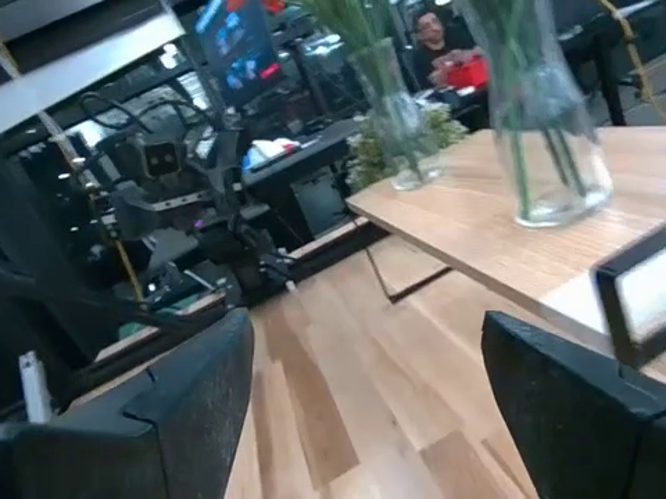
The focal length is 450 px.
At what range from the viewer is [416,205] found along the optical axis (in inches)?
15.96

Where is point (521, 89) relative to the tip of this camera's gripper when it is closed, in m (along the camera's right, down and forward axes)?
(0.095, -0.108, 0.141)

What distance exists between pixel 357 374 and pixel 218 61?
1364 mm

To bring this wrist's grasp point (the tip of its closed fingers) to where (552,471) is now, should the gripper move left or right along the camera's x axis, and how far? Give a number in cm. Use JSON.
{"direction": "right", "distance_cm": 2.8}

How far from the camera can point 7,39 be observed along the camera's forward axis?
3028mm

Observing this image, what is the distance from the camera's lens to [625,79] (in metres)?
3.190

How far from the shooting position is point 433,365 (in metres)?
0.436

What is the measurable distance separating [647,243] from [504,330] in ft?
0.334

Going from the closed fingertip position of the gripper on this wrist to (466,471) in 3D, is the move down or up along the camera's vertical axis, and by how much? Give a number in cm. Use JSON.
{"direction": "down", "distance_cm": 14.0}

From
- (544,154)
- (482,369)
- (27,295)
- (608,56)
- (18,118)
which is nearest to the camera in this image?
(544,154)

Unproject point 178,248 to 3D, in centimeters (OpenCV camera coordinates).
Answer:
(-42.8, -0.2, 124.2)

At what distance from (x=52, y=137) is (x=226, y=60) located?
2.548m

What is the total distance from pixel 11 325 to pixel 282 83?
86.9 cm

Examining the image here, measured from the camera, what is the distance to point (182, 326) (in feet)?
2.549

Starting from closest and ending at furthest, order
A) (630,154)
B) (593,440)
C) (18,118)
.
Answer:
1. (593,440)
2. (630,154)
3. (18,118)

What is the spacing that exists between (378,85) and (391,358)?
280mm

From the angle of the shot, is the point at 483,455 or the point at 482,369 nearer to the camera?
the point at 483,455

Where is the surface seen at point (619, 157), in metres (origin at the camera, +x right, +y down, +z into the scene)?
(0.197, -0.063, 0.305)

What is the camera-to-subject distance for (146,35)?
3.284m

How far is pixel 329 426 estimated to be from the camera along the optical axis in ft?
1.384

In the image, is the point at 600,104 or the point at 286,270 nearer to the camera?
the point at 286,270

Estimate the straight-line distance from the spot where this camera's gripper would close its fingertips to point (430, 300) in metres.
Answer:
0.455

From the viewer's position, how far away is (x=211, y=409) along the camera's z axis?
0.252ft

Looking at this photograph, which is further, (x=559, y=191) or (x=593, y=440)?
(x=559, y=191)

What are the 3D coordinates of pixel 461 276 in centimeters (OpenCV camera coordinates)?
(16.3, 3.4, 56.8)

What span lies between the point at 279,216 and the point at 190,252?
0.856 feet

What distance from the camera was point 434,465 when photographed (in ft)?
1.090
